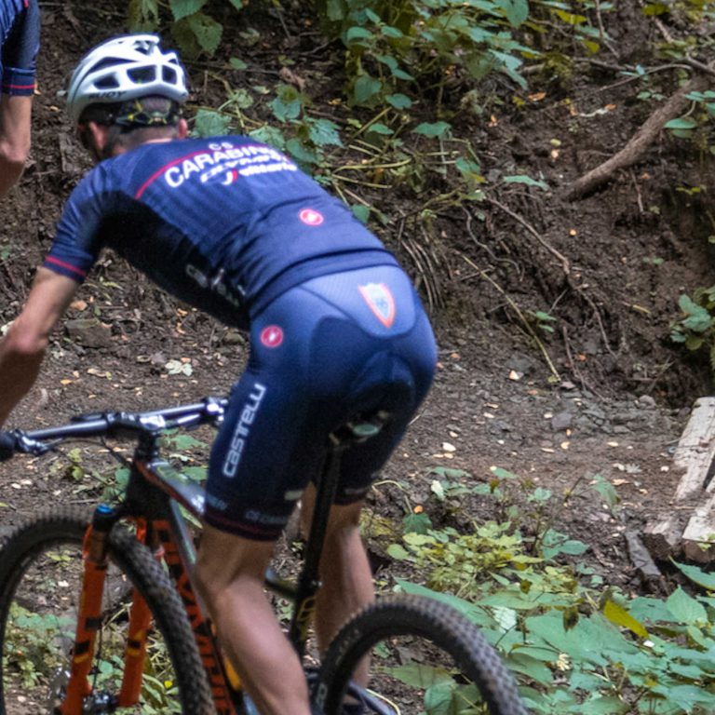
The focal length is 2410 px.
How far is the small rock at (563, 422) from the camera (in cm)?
1257.8
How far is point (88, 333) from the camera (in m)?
12.336
